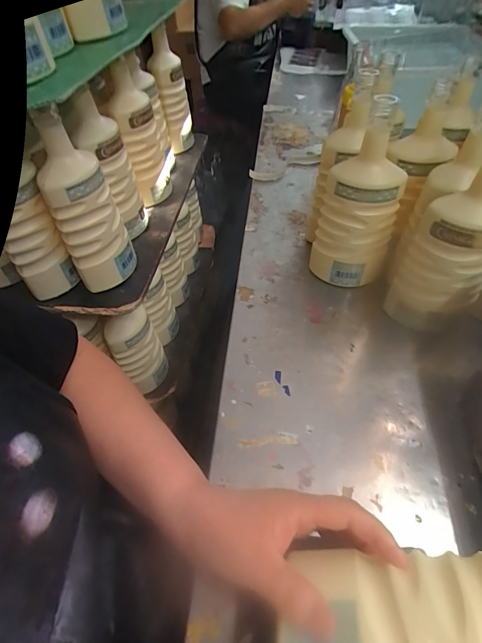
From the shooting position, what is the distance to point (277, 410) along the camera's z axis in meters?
0.441

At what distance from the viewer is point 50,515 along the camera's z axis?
235 millimetres

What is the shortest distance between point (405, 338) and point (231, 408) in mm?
266

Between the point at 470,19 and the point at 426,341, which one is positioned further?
the point at 470,19

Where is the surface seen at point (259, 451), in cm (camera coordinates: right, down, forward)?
(2.1, 14.4, 40.9)

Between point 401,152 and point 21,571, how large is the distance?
61.2 cm

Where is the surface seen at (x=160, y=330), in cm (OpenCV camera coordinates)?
(-16.5, 1.9, 75.7)

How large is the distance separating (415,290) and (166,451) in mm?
379

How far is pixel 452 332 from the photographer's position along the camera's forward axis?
513 millimetres

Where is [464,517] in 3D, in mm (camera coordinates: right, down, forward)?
(220, 193, 363)

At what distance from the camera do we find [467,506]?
0.370 meters

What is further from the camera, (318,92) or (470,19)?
(318,92)

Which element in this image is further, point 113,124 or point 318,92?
point 318,92

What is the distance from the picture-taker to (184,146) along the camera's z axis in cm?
78.0

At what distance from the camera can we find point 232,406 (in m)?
0.446

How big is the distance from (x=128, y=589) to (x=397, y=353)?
1.326 ft

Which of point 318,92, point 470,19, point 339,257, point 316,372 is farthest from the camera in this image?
point 318,92

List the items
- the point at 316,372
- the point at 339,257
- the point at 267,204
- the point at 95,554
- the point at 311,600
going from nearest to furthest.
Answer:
1. the point at 311,600
2. the point at 95,554
3. the point at 316,372
4. the point at 339,257
5. the point at 267,204

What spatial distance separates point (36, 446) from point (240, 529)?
14.8 centimetres

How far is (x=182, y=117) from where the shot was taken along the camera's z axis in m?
0.735

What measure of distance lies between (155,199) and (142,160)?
7.6 cm

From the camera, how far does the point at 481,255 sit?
0.426m

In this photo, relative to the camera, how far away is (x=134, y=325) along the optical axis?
640 mm
